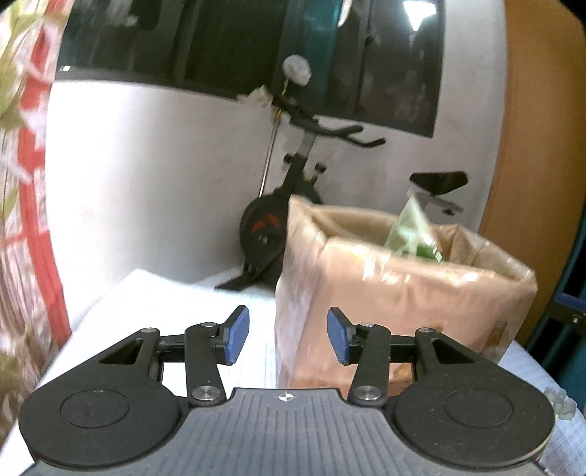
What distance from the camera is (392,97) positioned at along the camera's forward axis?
1.214 meters

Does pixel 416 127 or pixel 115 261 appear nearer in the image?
pixel 115 261

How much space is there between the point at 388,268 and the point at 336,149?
1304mm

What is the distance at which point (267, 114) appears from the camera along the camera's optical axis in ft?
4.812

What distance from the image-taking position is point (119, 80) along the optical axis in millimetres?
781

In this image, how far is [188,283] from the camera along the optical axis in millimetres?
1392

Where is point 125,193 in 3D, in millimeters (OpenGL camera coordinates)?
(-649, 214, -945)

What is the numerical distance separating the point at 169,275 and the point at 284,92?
1261mm

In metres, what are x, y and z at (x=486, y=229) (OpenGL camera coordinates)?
(0.542, 0.047, -0.599)

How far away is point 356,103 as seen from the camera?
53.58 inches

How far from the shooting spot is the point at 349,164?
1.350m

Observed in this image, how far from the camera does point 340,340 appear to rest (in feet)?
0.355

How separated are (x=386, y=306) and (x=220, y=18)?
1593 mm

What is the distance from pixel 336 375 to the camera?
0.235 meters

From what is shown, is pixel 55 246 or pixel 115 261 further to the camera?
pixel 115 261

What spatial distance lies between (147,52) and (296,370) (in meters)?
1.315

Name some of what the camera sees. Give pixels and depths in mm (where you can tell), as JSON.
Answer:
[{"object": "orange-brown wooden panel", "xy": [541, 145]}, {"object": "tall brown cardboard box", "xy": [403, 293], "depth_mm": 204}, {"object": "black exercise bike", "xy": [263, 227], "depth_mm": 1392}]

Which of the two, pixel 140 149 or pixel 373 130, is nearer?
pixel 140 149
